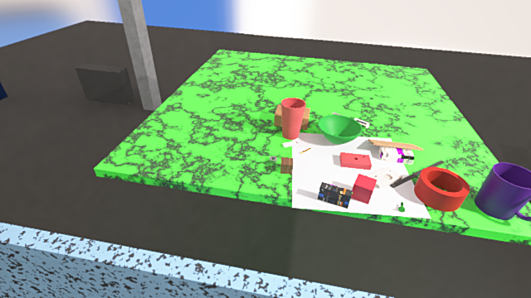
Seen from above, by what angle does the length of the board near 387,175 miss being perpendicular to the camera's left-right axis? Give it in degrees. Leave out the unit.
60

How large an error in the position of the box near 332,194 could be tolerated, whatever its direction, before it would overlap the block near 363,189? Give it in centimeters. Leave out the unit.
2

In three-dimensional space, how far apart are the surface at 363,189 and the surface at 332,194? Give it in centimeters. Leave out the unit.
7

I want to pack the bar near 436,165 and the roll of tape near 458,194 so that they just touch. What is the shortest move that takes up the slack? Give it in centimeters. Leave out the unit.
2

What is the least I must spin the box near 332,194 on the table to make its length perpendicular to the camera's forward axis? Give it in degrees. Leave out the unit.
23

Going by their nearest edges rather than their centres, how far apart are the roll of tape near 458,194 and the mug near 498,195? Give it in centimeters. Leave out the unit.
3

